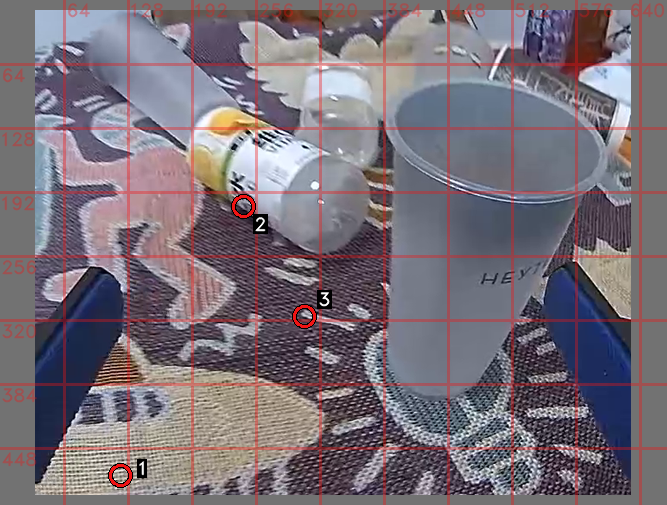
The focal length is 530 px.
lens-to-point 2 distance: 35.9cm
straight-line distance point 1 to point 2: 19.8cm
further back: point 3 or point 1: point 3
